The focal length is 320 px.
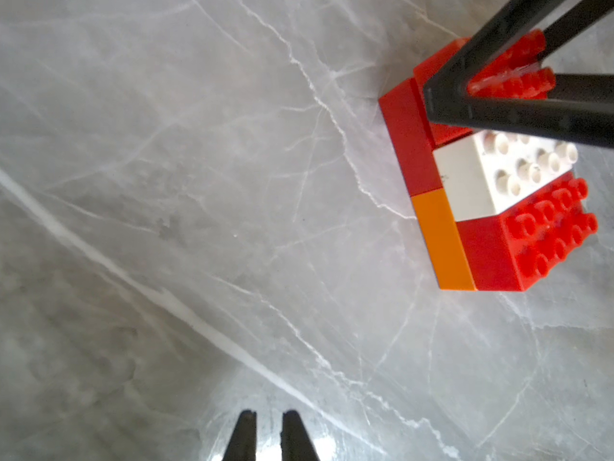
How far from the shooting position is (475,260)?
156 millimetres

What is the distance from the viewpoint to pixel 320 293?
0.14 m

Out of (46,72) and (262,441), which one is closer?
(46,72)

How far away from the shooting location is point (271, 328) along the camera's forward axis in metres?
0.13

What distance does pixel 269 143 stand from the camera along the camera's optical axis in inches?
5.34

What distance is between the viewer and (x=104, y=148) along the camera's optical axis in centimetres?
10.3

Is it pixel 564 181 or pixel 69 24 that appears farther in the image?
pixel 564 181

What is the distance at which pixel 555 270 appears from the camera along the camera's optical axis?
230 millimetres

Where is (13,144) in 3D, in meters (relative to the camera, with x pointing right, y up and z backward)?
(-0.091, 0.025, -0.091)

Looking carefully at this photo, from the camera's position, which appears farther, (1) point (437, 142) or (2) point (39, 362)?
(1) point (437, 142)

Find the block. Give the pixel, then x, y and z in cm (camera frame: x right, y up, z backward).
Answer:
[471, 184], at (6.8, 1.8, -14.8)

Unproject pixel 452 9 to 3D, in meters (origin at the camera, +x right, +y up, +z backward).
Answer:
(0.082, 0.119, -0.207)

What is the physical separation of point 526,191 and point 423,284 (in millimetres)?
57

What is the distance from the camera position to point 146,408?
0.10m

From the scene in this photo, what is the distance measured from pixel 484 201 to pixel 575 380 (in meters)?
0.17

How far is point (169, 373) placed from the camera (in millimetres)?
105

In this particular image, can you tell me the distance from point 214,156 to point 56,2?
0.07 m

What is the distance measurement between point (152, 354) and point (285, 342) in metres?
0.05
